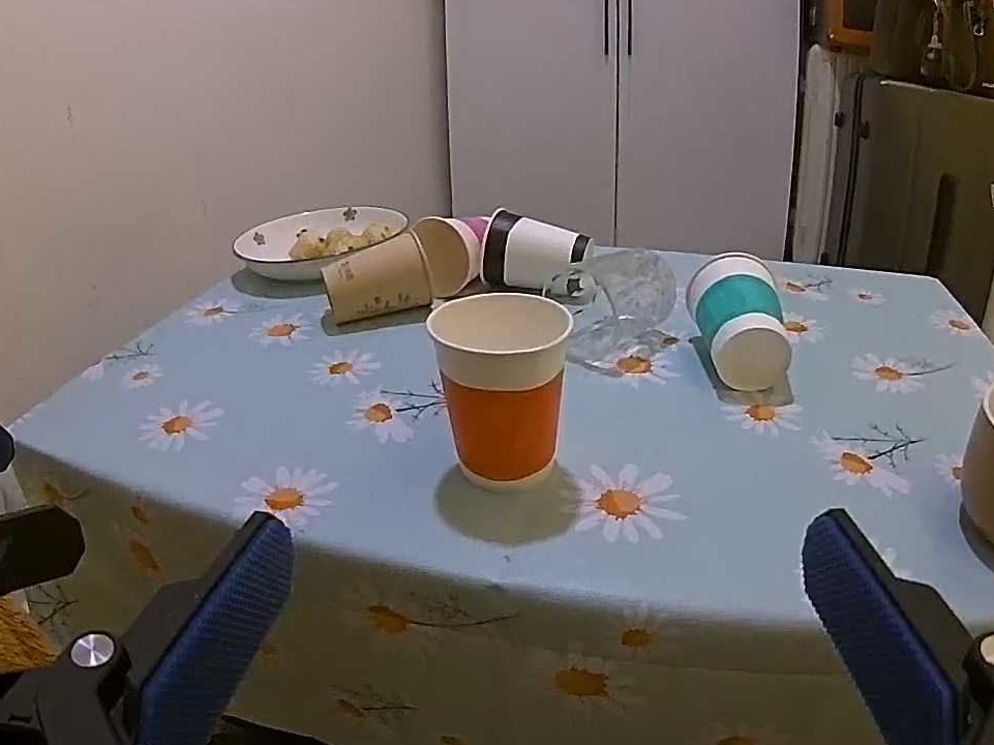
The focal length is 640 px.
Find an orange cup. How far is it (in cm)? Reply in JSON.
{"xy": [508, 407], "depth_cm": 31.1}
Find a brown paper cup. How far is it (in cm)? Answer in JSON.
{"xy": [375, 280], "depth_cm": 52.5}
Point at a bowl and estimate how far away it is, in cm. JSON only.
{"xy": [267, 243], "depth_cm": 71.1}
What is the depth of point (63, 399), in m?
0.418
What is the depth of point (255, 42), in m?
0.981
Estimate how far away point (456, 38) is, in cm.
169.9
